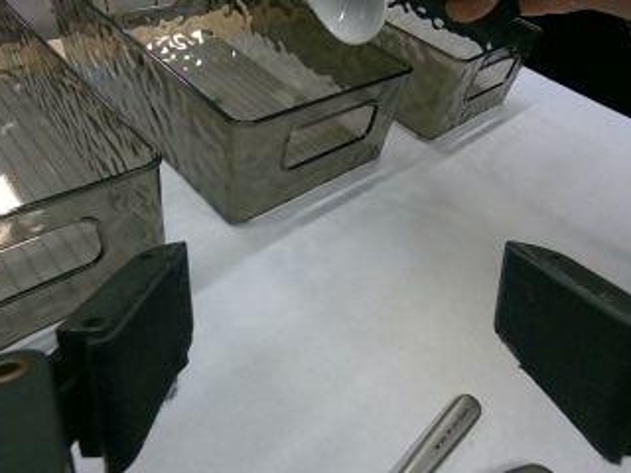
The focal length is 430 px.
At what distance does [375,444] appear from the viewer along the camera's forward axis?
197 millimetres

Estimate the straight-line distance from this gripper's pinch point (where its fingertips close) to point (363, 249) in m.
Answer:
0.168

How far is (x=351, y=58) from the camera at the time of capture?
1.093 ft

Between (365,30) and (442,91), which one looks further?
(442,91)

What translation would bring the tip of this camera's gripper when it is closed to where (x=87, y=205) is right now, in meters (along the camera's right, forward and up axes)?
(-0.102, 0.061, 0.020)

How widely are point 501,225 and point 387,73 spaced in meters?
0.141

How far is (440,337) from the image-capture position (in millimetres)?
243

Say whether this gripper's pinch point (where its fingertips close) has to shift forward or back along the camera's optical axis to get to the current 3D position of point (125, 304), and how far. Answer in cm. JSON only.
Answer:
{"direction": "back", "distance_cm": 4.2}

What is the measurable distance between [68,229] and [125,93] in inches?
4.59

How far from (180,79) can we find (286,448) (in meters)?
0.201

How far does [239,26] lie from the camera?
41.9cm

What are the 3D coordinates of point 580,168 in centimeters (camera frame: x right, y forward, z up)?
(24.8, 39.9, 6.4)

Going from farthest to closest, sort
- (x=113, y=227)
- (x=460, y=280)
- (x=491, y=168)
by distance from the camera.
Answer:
(x=491, y=168), (x=460, y=280), (x=113, y=227)

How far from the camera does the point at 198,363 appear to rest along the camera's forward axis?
208 mm

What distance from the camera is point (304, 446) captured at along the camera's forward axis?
0.627ft

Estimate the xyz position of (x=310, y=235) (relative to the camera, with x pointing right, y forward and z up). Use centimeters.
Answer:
(-0.3, 28.0, 0.1)

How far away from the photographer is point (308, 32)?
35.6 cm

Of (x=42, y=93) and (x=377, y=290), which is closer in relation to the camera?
(x=377, y=290)

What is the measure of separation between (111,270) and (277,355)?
92 millimetres

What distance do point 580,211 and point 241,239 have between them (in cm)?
27.8

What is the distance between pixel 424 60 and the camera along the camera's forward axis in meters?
0.346

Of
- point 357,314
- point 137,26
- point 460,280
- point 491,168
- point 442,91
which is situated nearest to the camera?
point 357,314

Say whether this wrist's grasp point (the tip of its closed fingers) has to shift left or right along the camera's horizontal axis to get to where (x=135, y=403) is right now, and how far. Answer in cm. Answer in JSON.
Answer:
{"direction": "left", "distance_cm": 3.8}

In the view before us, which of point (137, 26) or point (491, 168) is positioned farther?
point (137, 26)

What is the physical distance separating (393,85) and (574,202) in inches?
7.60

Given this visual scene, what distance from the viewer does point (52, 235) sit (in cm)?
24.1

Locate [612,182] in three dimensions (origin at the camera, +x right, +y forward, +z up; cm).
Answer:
(27.3, 39.3, 5.0)
